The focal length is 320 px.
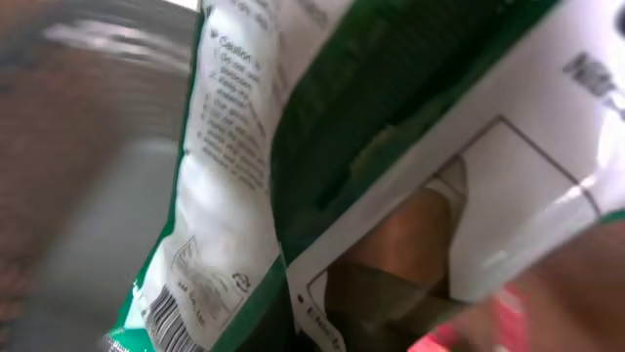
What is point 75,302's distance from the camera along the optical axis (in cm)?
40.8

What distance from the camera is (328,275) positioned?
6.7 cm

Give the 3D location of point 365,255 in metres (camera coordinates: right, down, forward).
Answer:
(0.010, 0.016, 0.064)

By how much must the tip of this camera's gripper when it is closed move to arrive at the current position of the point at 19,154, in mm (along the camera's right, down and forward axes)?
(-315, -57, 240)

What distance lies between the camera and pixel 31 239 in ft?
1.300

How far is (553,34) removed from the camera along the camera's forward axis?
49mm

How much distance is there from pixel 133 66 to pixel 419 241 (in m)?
0.434

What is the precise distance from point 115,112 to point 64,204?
5.63 inches

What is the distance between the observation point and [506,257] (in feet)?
0.183

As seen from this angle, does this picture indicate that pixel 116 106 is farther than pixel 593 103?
Yes

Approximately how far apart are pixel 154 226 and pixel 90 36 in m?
0.263

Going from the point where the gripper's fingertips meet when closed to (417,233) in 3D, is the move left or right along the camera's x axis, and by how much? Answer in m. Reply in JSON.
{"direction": "right", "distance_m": 0.021}

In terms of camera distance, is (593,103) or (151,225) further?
(151,225)

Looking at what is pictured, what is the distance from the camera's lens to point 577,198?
0.167ft

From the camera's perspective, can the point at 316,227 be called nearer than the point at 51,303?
Yes

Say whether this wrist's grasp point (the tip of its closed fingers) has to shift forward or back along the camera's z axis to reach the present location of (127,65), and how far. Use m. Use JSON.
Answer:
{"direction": "forward", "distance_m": 0.289}

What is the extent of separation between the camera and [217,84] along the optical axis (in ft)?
0.283

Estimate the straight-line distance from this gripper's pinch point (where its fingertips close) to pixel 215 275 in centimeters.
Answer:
3.0

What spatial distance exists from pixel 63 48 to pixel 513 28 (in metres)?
0.435

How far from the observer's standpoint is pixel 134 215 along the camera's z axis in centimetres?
47.6

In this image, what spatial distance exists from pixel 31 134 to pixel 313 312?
1.378 feet

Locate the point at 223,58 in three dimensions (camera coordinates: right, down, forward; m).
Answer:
(-0.024, -0.031, 0.084)

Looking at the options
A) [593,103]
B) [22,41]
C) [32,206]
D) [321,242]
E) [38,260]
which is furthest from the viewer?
[38,260]

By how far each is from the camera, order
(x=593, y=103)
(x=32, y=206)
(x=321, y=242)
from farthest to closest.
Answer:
(x=32, y=206) > (x=321, y=242) > (x=593, y=103)

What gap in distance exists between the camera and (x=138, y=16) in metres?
0.348

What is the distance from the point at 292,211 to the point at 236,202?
27 millimetres

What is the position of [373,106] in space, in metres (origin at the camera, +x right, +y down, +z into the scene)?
(0.012, -0.014, 0.063)
